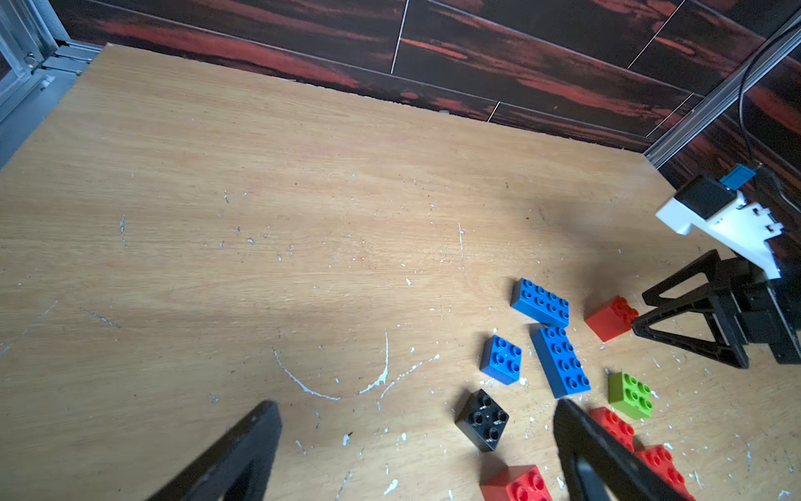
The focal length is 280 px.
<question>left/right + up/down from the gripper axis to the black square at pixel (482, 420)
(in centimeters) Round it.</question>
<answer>right by 6cm, down by 13cm</answer>
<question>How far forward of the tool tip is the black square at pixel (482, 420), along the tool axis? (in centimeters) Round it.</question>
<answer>approx. 8cm</answer>
